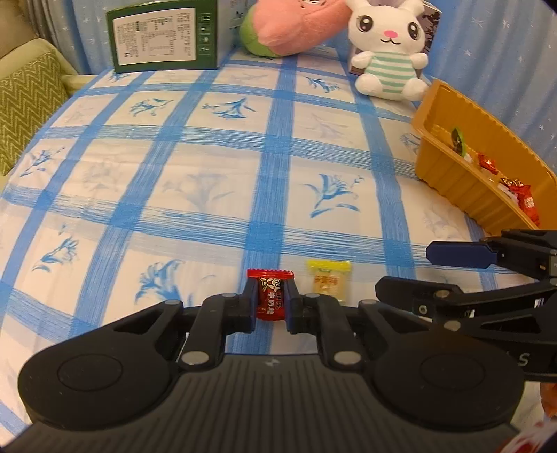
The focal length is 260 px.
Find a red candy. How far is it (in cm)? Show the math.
Pixel: (271, 297)
Edge pixels: (267, 320), (270, 270)
Size in the image = sqrt((270 - 267)^2 + (320 - 270)^2) = 50 px
Real size ≈ 3.0 cm
Depth = focal length * real size / size in the image = 260 * 3.0 / 50 = 15.6 cm
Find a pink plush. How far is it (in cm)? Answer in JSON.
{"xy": [296, 26], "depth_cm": 33.4}
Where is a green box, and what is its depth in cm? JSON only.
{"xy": [163, 36], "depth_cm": 30.9}
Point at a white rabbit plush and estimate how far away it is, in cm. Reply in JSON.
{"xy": [388, 52], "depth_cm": 29.4}
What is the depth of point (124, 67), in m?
0.35
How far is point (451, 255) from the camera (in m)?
0.16
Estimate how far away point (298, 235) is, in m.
0.21
